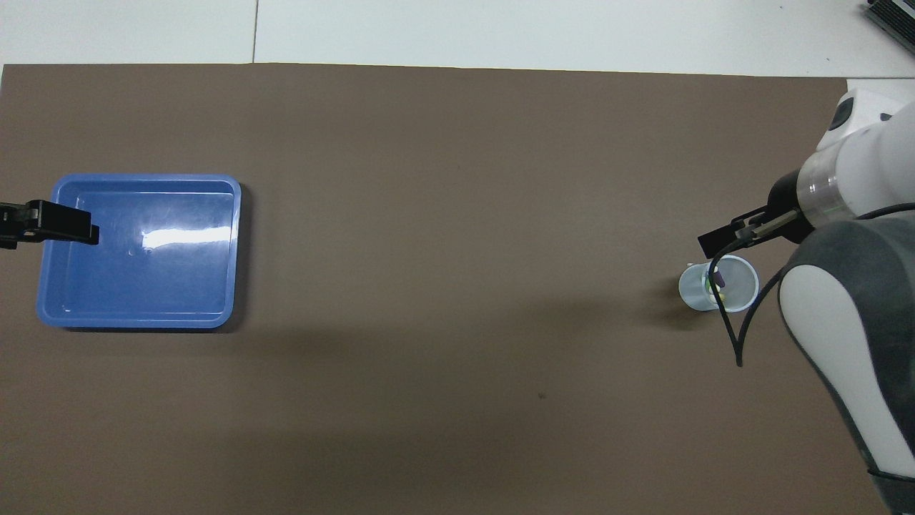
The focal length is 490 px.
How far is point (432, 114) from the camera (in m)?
0.925
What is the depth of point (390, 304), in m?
0.872
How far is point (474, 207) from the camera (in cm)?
89.6
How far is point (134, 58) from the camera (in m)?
0.932
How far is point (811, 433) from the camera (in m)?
0.845
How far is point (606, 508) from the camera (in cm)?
82.2
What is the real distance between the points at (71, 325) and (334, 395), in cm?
46.0
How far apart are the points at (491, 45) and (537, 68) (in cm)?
9.9
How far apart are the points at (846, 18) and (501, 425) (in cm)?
103.2
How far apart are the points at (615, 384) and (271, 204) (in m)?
0.693
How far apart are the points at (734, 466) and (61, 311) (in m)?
1.191
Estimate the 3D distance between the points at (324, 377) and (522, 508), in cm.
40.3
